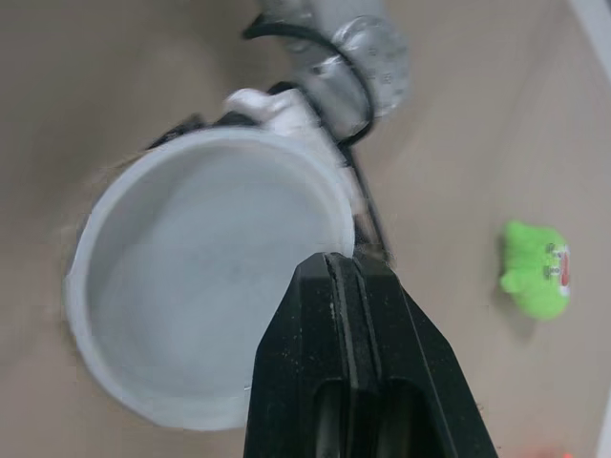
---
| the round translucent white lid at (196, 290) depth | 11.0 cm |
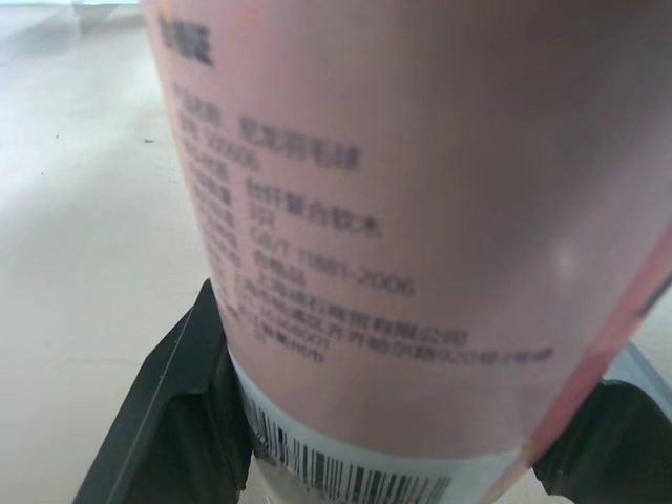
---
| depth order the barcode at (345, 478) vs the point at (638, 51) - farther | the barcode at (345, 478) |
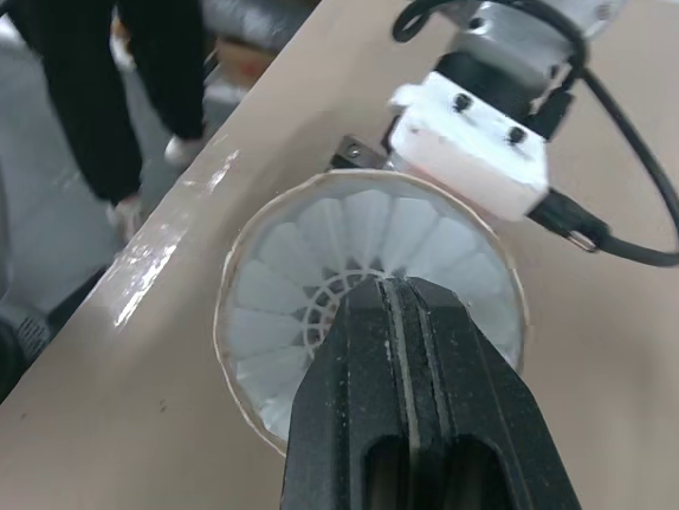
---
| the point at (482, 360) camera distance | 6.6 cm |
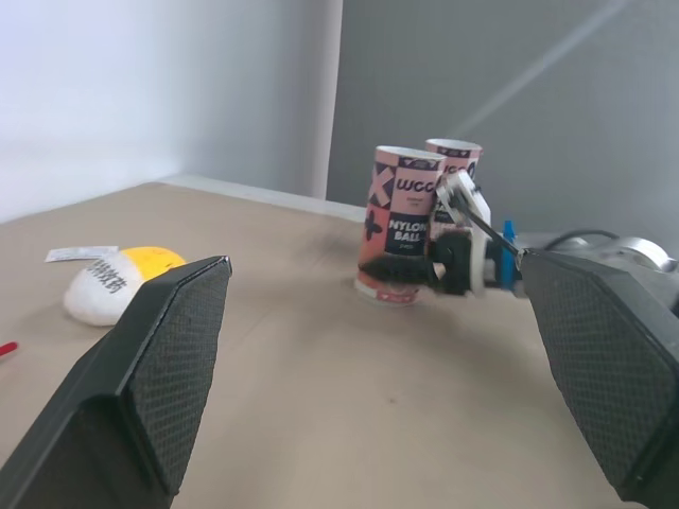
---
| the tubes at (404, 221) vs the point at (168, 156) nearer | the tubes at (404, 221) |
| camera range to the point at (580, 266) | 8.0 cm |
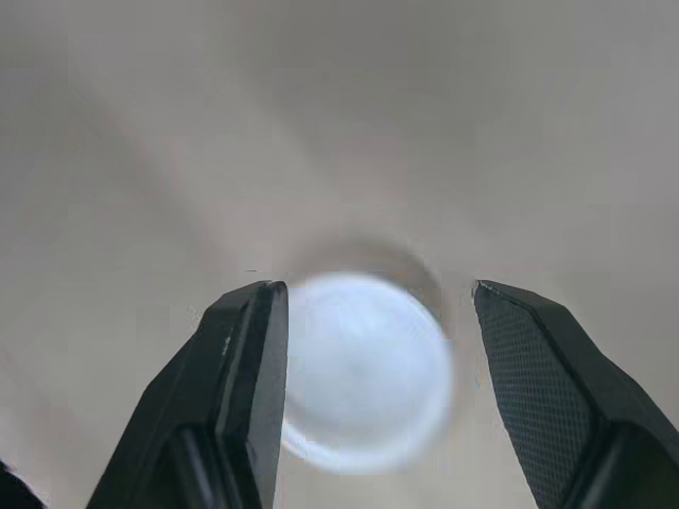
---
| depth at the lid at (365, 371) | 12.5 cm |
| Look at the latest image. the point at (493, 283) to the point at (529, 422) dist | 3.1 cm |
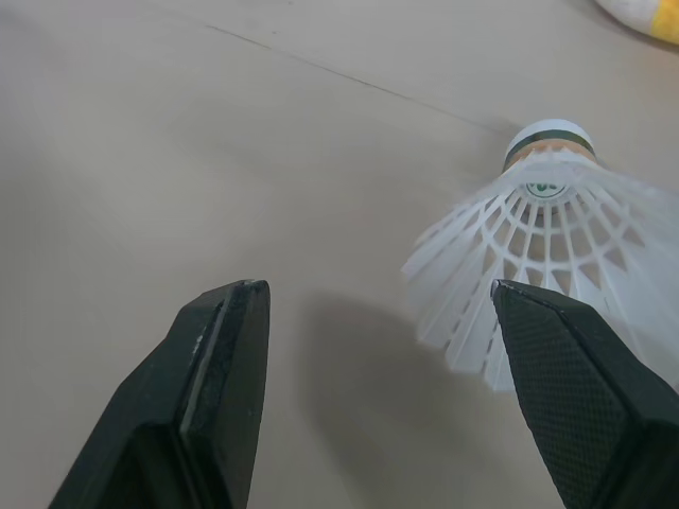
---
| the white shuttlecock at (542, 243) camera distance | 13.7 cm |
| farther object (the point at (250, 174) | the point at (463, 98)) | the point at (463, 98) |
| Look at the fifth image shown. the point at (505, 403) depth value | 8.5 cm |
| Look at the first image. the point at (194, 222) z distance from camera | 10.9 cm |
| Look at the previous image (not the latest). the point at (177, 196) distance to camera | 13.8 cm |
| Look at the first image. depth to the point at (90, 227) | 8.9 cm |
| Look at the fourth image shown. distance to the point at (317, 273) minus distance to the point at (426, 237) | 9.3 cm |
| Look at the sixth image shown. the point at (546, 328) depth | 7.7 cm |
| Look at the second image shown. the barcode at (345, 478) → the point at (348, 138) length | 4.6 cm |
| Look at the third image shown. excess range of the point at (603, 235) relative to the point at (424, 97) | 3.5 cm |
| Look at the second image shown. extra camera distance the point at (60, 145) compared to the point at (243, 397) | 14.7 cm |
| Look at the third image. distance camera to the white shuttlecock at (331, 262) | 11.0 cm |
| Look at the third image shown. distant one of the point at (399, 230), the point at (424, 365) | the point at (399, 230) |
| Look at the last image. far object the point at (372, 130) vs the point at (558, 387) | the point at (372, 130) |
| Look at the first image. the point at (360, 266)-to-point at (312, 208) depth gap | 3.2 cm |
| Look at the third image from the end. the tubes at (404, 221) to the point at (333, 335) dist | 12.5 cm |
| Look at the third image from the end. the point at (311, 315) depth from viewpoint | 41.6 cm |
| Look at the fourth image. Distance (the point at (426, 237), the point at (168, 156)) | 61.7 cm |
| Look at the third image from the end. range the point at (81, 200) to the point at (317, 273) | 42.8 cm |
